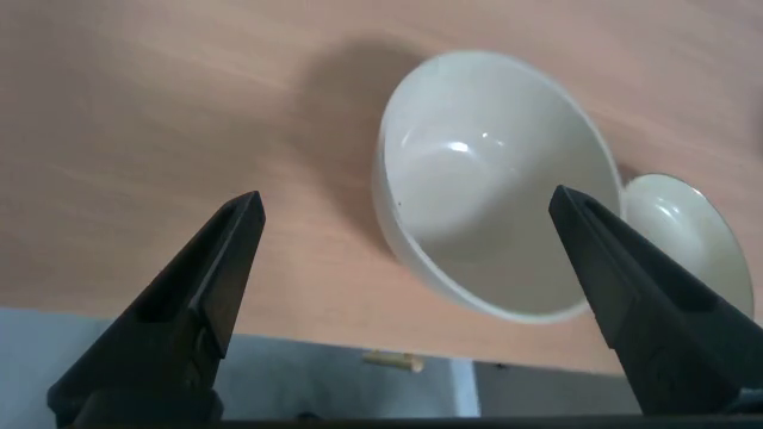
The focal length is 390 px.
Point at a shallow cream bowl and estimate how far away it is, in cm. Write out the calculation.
Pixel: (684, 238)
Edge pixels: (629, 181), (749, 275)
Size in the image = √((749 - 629)² + (275 - 181)²) = 152 px
Actual size ≈ 11.9 cm
Distance = focal length · actual size / size in the image = 390 · 11.9 / 152 = 30.5 cm
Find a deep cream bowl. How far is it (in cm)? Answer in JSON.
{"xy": [495, 185], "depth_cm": 25.3}
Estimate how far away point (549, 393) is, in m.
0.688
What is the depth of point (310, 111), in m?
0.222
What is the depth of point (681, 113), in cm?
38.0
